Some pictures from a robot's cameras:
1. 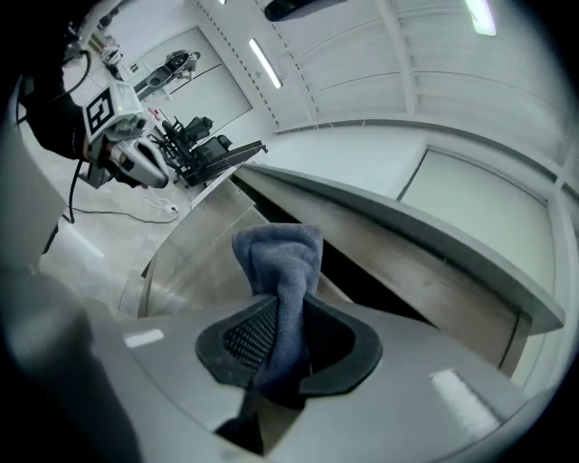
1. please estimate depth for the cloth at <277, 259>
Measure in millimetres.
approx. 106 mm
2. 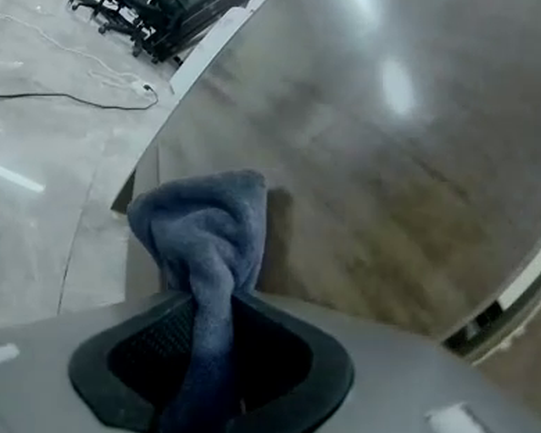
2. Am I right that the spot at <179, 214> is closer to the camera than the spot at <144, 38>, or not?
yes
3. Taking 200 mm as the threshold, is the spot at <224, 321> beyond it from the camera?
no
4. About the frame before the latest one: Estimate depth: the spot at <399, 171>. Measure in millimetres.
approx. 825 mm
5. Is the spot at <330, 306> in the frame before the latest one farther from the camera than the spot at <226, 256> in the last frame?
no
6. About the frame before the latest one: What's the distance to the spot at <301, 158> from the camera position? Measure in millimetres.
approx. 1641 mm
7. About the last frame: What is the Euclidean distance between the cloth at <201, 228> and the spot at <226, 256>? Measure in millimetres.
approx. 20 mm
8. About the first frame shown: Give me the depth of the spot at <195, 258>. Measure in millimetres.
approx. 244 mm
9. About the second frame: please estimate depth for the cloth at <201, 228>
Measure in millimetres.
approx. 107 mm
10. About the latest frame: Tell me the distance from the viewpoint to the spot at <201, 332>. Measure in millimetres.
approx. 90 mm
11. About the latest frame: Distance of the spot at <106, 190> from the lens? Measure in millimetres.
approx. 369 mm
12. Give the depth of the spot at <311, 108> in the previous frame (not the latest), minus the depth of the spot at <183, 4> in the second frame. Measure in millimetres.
911 mm
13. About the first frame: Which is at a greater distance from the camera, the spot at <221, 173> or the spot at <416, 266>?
the spot at <221, 173>
